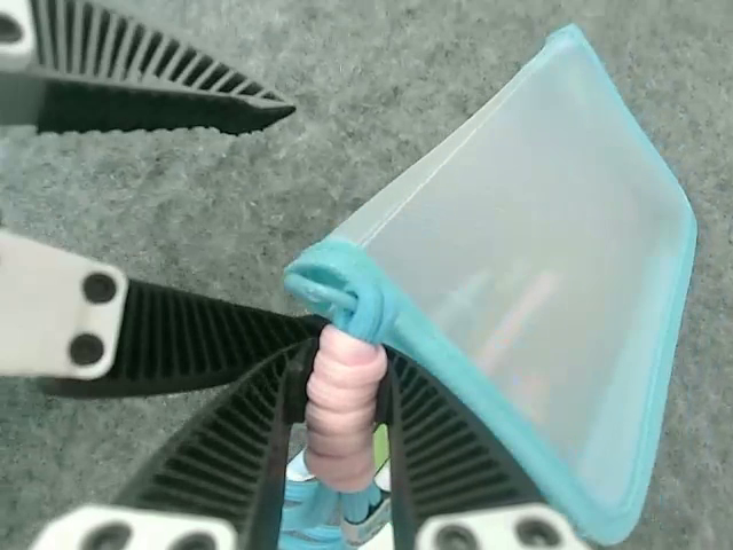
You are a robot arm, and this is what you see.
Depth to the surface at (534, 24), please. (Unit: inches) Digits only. 11.6
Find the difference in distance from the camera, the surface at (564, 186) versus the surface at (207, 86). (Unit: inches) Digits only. 6.0
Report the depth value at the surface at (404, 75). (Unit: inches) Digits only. 10.8
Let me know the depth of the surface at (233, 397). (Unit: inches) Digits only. 4.0
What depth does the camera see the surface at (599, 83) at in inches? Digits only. 11.5
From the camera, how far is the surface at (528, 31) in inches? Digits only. 11.5
